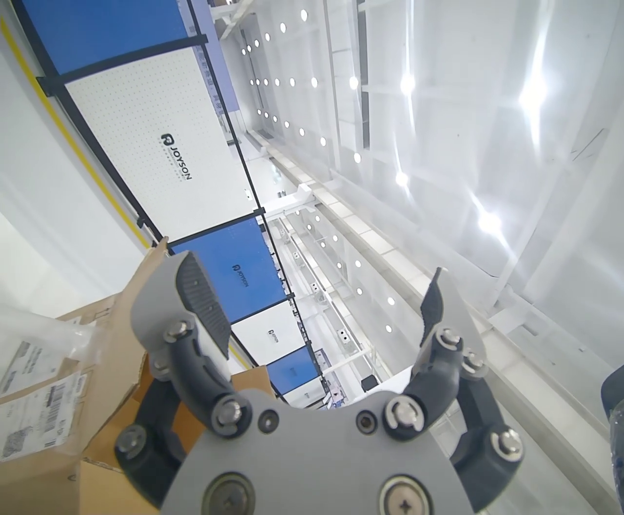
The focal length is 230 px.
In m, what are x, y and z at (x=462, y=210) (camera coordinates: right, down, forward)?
(5.121, -1.650, 8.173)

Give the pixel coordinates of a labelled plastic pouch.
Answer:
(29, 352)

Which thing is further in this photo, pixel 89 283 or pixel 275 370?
pixel 275 370

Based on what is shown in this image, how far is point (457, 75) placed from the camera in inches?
256.60

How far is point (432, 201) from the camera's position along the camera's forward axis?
29.809 ft

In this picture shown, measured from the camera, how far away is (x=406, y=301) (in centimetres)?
957.2

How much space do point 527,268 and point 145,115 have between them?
949.6cm

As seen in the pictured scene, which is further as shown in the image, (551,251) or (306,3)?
(306,3)

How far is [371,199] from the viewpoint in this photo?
1139.3 cm

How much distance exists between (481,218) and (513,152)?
87.83 inches

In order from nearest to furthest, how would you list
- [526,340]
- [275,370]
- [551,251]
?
[275,370] < [551,251] < [526,340]

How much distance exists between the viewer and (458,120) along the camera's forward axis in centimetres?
709.4

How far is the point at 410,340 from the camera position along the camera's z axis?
32.827ft

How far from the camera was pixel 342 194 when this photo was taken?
511.65 inches

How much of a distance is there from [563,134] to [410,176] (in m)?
5.015

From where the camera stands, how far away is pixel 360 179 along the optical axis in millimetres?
12091

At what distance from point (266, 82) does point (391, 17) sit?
9.842m

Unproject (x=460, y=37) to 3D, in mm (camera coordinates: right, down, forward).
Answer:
(3944, -6142, 5950)
